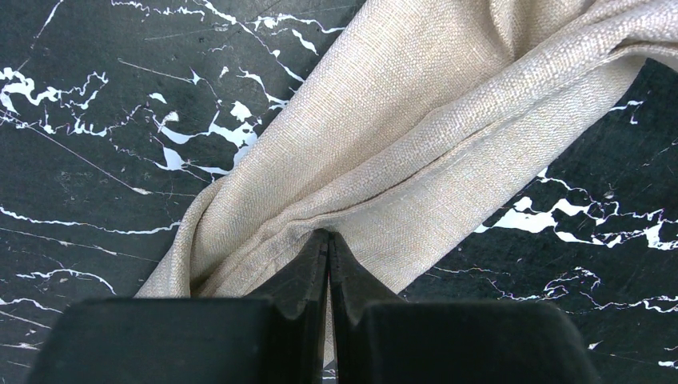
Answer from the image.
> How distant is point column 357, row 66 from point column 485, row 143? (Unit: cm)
around 5.3 cm
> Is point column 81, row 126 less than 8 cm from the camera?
no
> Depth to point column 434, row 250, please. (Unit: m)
around 0.147 m
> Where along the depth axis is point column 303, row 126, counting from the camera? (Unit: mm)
around 125 mm
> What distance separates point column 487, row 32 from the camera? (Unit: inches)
around 4.7 in
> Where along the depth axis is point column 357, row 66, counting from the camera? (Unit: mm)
around 118 mm
